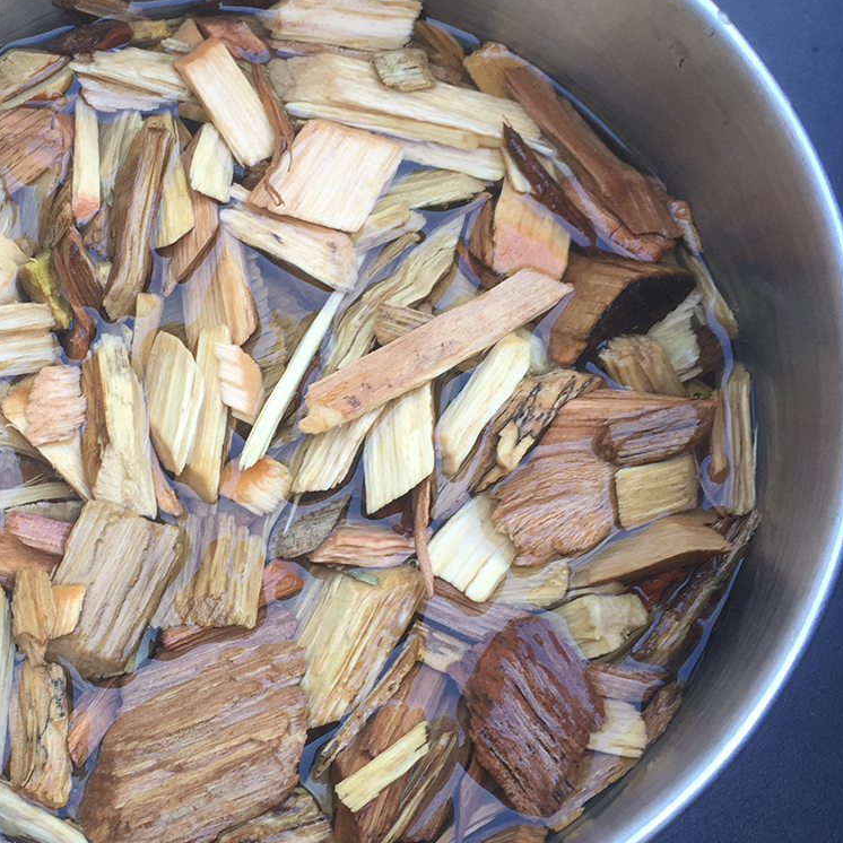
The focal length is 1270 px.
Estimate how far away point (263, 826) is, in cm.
19.3
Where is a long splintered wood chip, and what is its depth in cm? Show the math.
Pixel: (393, 106)
Edge pixels: (275, 78), (538, 135)
Size in pixels = sqrt((538 - 275)^2 + (135 - 78)^2) = 269 px
Actual size: about 4.5 cm
Depth = focal length * actual size / size in pixels = 1270 * 4.5 / 269 = 21.2 cm
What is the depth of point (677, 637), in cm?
19.9
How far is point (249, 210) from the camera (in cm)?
20.9
